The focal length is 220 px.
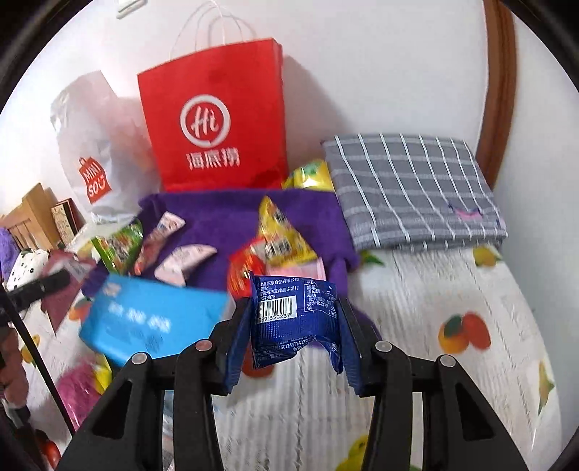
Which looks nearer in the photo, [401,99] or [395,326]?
[395,326]

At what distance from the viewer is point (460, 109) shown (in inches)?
12.40

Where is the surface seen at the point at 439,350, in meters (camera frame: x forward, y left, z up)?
(0.171, -0.147, -0.104)

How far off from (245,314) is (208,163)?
310 mm

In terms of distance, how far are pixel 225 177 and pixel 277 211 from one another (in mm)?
149

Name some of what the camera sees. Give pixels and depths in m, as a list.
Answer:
- dark blue snack packet [295,319]: 0.104 m
- folded grey checked cloth [413,191]: 0.319 m

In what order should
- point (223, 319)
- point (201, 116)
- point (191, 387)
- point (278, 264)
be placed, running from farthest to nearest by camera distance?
point (201, 116) → point (278, 264) → point (223, 319) → point (191, 387)

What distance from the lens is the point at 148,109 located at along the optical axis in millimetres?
255

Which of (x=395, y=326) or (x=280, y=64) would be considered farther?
(x=280, y=64)

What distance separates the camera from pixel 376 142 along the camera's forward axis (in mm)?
355

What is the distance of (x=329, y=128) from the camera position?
388 mm

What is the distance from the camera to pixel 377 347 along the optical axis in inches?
2.85

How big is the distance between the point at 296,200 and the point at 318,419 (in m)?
0.288

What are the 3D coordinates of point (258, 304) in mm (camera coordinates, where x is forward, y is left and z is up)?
(112, 18, -30)

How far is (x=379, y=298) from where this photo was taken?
0.746 ft

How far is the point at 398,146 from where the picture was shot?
0.351 meters

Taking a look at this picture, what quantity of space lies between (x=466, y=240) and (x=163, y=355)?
1.308 feet

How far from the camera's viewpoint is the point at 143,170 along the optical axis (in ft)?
1.110
